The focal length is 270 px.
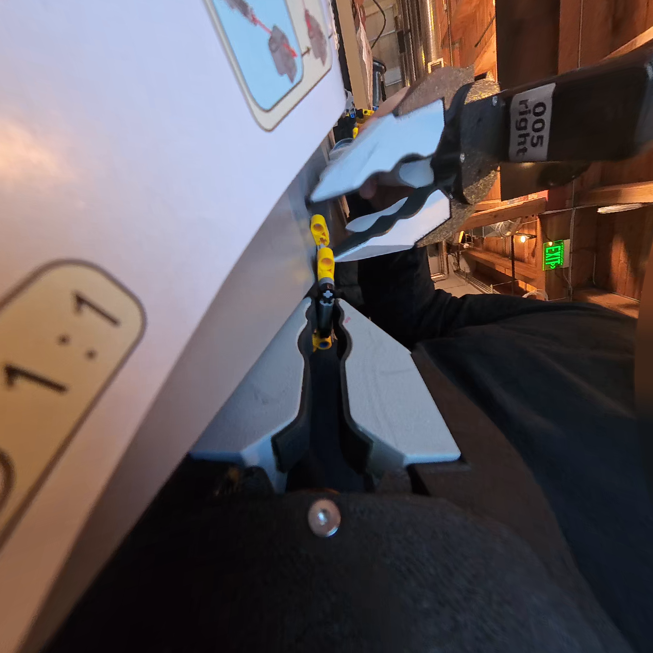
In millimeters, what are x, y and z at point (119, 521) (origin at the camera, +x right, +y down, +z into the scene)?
(-29, 27, 38)

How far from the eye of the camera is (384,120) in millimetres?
146

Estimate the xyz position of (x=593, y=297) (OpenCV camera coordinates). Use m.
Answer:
(3.295, -0.354, 3.375)

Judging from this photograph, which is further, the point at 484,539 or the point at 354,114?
the point at 354,114

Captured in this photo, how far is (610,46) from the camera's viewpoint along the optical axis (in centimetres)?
283.9

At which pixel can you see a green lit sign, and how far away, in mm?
[553, 255], 3627 mm

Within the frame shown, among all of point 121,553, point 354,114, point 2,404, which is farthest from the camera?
point 354,114

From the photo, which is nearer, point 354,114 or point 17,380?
point 17,380

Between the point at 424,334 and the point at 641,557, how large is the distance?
0.937ft

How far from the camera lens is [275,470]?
73mm

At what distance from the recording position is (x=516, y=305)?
0.364 m

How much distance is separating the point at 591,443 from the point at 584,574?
0.260 ft

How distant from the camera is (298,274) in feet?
0.389

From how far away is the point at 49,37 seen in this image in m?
0.019

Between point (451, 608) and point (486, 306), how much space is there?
1.335 ft

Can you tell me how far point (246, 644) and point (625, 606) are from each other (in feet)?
0.662

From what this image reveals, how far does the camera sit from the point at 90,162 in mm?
22

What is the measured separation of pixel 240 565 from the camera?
1.73 inches
